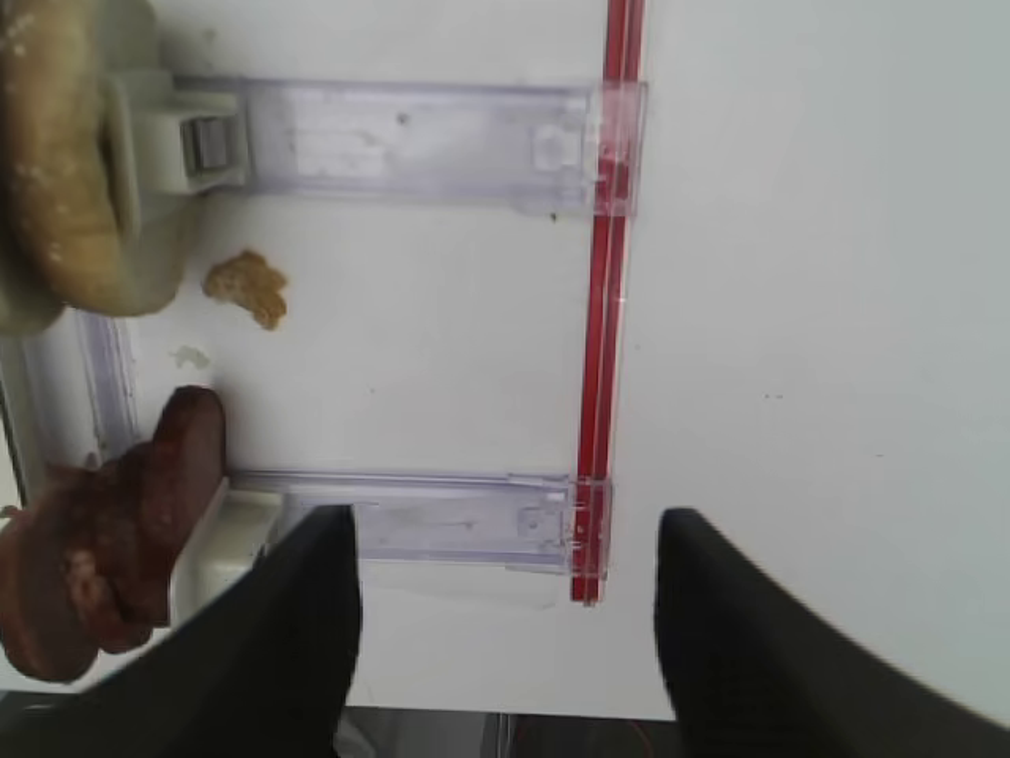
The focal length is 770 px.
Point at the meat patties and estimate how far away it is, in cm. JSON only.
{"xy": [101, 529], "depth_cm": 22.2}
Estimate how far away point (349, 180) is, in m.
0.23
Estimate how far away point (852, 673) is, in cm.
7.4
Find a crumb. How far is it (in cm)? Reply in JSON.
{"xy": [248, 288], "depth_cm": 24.6}
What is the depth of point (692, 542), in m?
0.10
